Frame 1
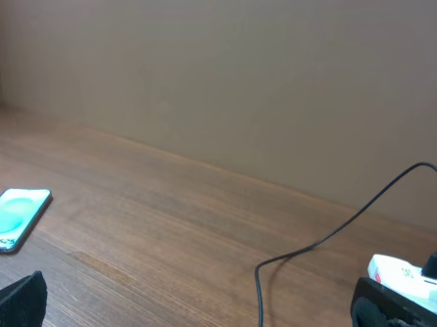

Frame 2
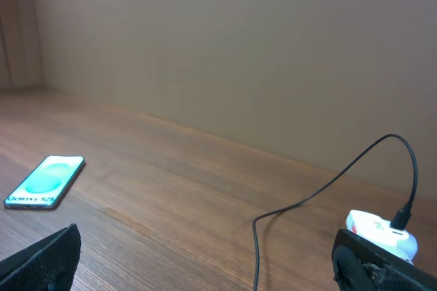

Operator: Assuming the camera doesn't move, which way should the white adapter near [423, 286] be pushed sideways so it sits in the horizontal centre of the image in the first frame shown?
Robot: left
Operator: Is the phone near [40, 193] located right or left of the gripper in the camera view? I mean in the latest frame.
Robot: left
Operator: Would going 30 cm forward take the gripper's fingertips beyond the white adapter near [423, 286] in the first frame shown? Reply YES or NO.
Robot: YES.
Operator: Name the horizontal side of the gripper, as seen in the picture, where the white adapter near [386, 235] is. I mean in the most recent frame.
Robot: right
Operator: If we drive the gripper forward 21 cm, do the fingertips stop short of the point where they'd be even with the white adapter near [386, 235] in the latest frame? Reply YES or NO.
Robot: NO.
